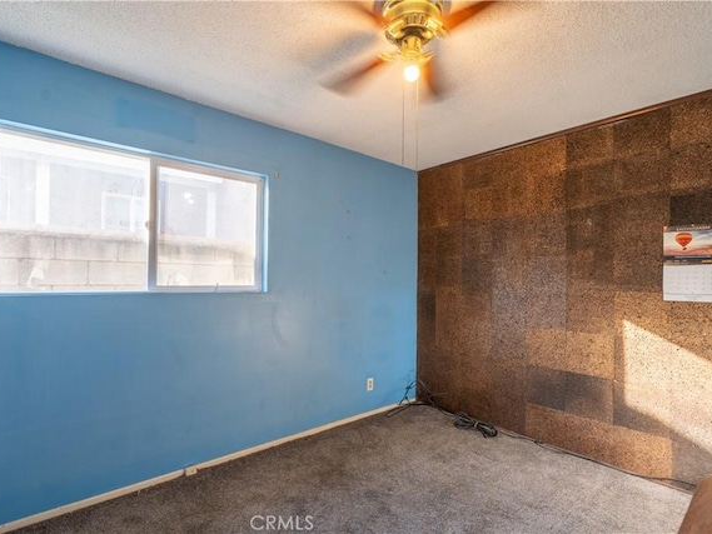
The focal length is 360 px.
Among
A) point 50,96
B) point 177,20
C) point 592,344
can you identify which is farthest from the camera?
point 592,344

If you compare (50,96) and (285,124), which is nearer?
(50,96)

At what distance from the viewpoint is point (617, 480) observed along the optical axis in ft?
7.41

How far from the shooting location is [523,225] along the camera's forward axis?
2927 millimetres

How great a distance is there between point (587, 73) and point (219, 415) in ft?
10.1

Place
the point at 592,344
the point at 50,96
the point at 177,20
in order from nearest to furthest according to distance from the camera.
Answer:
the point at 177,20, the point at 50,96, the point at 592,344

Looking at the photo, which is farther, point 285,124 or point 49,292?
point 285,124

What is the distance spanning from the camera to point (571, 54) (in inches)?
70.0

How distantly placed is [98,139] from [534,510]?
322 cm

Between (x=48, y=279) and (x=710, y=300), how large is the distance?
375 centimetres

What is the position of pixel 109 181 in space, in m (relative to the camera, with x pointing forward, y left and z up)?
(2.15, 1.46, 0.51)

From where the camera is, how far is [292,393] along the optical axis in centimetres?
280

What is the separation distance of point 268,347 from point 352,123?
1777 mm

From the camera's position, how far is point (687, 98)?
2.15 metres

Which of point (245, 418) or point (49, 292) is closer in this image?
point (49, 292)

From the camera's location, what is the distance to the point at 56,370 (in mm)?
1905

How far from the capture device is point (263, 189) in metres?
2.73

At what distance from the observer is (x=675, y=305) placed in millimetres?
2194

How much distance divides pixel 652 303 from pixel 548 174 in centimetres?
116

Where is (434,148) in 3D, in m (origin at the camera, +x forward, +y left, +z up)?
(3.12, -0.69, 1.04)

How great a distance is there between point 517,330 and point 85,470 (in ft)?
9.93

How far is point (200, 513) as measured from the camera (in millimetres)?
1938

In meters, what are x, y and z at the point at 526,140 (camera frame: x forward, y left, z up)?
(2.89, -1.39, 1.03)
